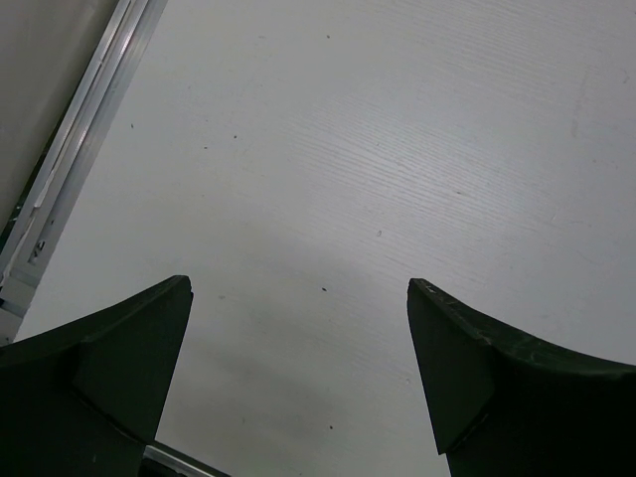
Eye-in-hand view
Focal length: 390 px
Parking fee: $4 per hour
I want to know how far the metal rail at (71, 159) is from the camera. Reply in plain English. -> The camera sees the metal rail at (71, 159) at a depth of 37.3 cm.
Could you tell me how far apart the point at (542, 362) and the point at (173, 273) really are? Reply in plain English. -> The actual distance between the point at (542, 362) and the point at (173, 273) is close to 31.0 cm.
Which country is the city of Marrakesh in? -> Morocco
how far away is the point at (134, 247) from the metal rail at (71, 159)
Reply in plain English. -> As the crow flies, the metal rail at (71, 159) to the point at (134, 247) is 12.1 cm.
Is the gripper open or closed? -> The gripper is open.
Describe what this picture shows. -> Two dark gripper fingers reach in over a plain whitish surface with small dark specks, with metal edging along the left side.
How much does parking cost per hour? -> $4
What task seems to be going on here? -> Unclear; nothing is being held
